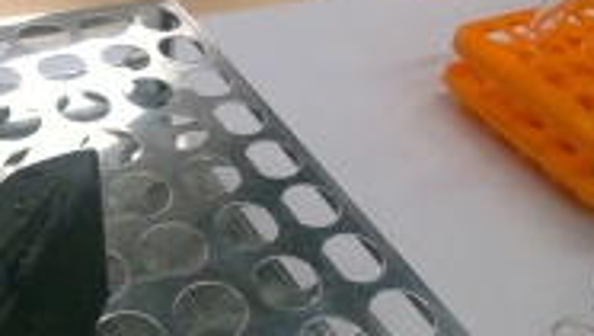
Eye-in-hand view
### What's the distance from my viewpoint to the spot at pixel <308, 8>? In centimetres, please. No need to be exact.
47 cm

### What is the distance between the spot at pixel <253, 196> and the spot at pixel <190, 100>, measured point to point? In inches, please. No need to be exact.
2 in

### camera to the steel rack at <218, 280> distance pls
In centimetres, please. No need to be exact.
19 cm

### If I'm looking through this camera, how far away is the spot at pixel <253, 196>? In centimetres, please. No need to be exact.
21 cm

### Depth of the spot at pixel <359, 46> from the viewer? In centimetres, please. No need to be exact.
45 cm

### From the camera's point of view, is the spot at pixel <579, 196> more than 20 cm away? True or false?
true

